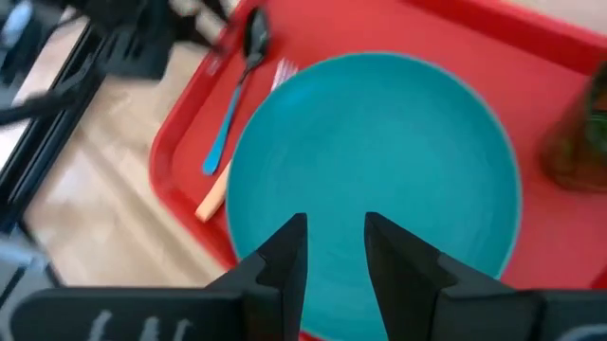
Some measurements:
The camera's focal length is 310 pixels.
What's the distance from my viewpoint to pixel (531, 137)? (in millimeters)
About 256 millimeters
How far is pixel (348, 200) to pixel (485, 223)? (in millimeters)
About 117 millimeters
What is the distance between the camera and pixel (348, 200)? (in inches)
About 12 inches
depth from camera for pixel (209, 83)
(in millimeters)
About 385 millimeters
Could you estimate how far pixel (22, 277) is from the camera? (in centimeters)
About 49 centimeters
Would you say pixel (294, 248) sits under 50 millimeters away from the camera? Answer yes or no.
No
